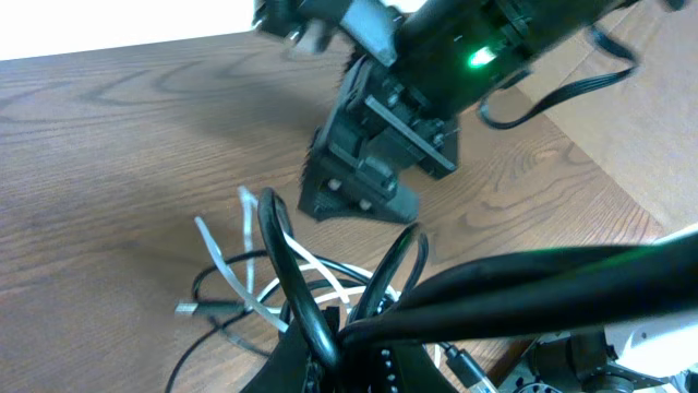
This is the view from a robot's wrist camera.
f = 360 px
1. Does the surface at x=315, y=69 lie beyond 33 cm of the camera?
Yes.
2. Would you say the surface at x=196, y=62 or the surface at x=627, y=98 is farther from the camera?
The surface at x=627, y=98.
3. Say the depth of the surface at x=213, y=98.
Roughly 57.7 cm.
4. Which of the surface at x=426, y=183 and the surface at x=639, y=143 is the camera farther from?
The surface at x=639, y=143.
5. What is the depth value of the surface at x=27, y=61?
Roughly 50.4 cm.
